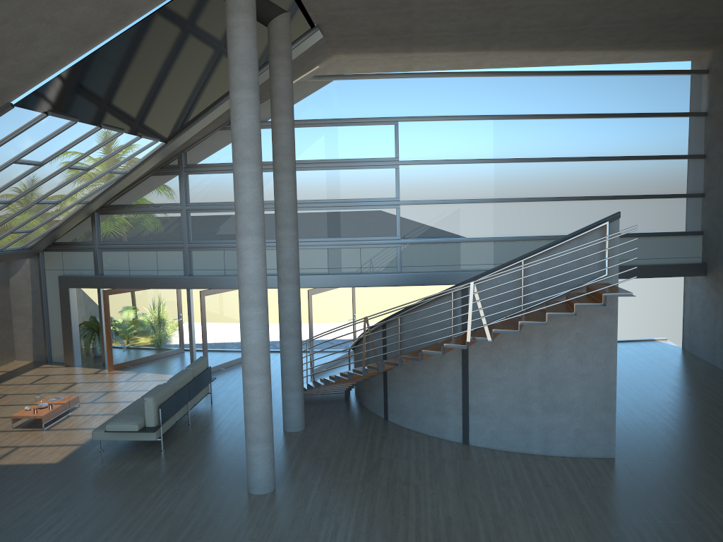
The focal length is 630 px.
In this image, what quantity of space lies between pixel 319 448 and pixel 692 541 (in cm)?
528

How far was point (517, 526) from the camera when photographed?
7.40m

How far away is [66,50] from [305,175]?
7.02 meters

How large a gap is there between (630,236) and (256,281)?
10065mm

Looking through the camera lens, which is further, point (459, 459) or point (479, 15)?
point (479, 15)

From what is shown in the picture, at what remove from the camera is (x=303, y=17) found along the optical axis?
1064 centimetres

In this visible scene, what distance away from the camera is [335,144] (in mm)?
14115

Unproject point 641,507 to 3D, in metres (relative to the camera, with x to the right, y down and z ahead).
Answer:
(3.48, 2.94, 7.78)

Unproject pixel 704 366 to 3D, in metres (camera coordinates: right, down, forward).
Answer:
(7.77, 2.16, 14.16)

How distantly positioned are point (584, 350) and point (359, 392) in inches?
188

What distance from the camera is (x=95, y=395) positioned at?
43.0ft

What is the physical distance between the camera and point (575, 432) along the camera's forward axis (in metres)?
9.31

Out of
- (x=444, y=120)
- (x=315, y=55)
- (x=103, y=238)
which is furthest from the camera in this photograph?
(x=103, y=238)

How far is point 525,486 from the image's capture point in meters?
8.44

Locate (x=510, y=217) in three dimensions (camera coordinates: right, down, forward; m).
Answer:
(3.41, -1.24, 14.38)

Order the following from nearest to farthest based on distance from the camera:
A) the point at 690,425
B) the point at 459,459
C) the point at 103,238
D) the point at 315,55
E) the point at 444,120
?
the point at 459,459 → the point at 690,425 → the point at 315,55 → the point at 444,120 → the point at 103,238

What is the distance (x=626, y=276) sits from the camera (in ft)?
47.4

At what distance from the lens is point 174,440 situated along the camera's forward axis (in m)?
10.5

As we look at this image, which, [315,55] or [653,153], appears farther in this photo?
[653,153]

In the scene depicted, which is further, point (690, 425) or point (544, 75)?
point (544, 75)

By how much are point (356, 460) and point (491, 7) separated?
25.6 feet

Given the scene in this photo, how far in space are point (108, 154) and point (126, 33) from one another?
4414mm

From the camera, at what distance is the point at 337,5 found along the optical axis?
10374 millimetres
